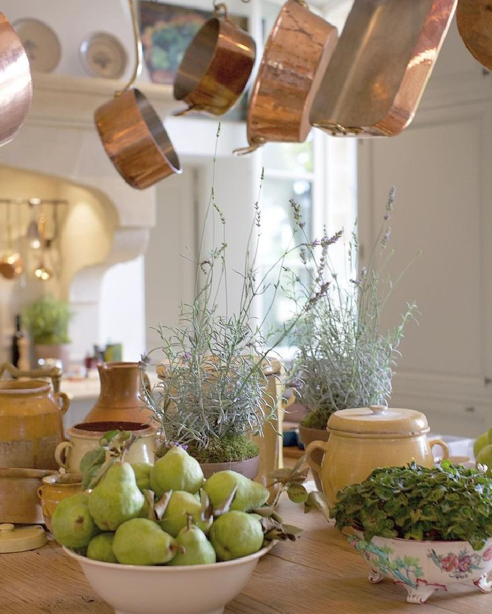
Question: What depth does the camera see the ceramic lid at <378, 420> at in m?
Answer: 2.16

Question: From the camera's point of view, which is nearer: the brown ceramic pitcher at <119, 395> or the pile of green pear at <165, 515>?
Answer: pile of green pear

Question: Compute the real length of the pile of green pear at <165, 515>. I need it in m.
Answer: 0.31

